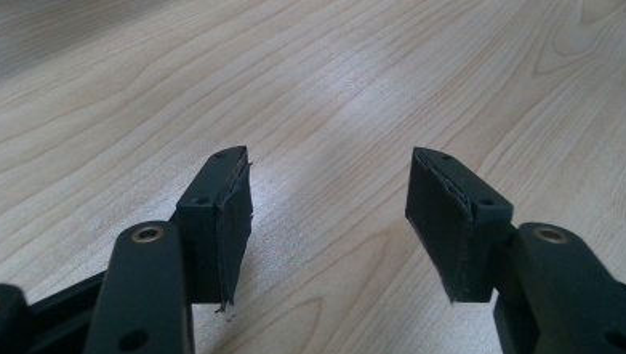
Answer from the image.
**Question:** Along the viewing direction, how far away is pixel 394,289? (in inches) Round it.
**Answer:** 5 in from the camera.

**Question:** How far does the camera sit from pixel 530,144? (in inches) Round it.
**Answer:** That's 7 in.

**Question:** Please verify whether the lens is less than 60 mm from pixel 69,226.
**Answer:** No

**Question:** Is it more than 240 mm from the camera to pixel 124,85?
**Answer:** No

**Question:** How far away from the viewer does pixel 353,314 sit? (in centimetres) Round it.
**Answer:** 13 cm, roughly.

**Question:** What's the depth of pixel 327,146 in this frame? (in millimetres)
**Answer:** 158 mm.

